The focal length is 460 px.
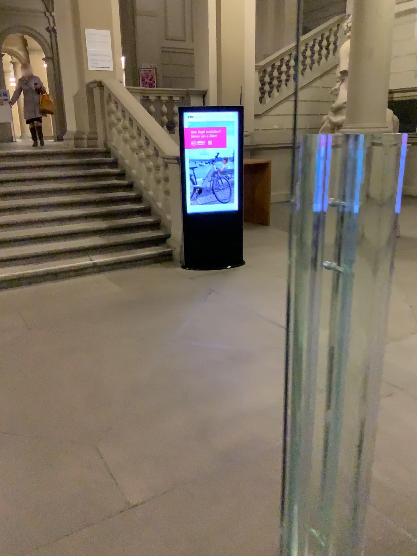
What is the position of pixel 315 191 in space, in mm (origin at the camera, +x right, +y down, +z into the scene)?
(217, -163, 930)

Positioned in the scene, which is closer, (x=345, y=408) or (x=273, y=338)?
(x=345, y=408)

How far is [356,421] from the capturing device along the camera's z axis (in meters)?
0.89

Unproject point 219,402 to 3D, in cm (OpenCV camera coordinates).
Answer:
(7, 78, 275)

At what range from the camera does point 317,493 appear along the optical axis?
2014mm

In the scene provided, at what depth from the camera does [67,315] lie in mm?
4129

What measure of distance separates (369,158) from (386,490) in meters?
1.82

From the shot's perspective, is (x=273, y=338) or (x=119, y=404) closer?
(x=119, y=404)

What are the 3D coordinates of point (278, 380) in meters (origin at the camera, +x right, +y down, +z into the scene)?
(0.45, 0.69, 2.95)

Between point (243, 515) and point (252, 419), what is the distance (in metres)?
0.68

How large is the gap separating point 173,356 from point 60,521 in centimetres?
152

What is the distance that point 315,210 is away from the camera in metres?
0.94

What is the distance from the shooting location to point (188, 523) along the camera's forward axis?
1895 millimetres

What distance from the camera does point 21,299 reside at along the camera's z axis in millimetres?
4551

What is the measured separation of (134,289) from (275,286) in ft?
4.75

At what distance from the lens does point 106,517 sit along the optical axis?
6.34 ft

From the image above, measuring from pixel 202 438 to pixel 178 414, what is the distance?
26 cm

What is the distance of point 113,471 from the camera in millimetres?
2195

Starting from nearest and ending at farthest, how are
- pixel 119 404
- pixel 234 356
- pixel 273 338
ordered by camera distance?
pixel 119 404 → pixel 234 356 → pixel 273 338

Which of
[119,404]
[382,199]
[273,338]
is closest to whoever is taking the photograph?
[382,199]

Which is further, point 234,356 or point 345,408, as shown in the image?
point 234,356

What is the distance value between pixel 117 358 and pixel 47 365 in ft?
1.58

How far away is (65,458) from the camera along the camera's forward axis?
2293 millimetres
